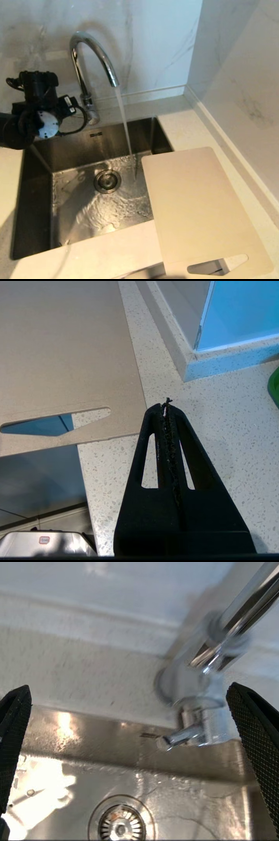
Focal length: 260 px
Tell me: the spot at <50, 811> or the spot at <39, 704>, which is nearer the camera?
The spot at <39, 704>.
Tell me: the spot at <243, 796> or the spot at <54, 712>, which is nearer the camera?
The spot at <54, 712>.
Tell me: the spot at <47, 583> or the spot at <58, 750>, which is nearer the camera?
The spot at <47, 583>.
